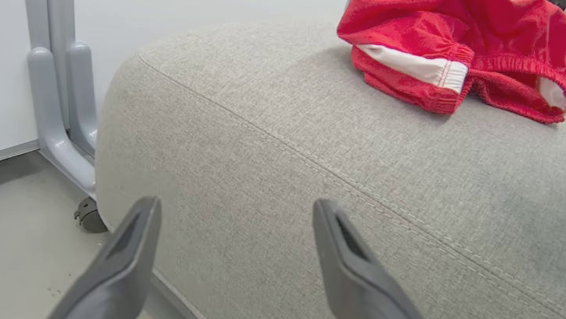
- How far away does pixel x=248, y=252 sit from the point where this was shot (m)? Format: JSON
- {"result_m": 0.309}
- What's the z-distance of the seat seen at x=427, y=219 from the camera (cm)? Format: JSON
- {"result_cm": 26.5}
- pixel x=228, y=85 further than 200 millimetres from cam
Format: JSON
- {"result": true}
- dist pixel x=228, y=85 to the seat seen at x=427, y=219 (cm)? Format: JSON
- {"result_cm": 19.7}
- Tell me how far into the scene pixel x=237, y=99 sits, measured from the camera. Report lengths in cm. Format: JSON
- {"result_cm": 33.5}
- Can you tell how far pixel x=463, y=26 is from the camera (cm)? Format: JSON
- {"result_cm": 37.1}
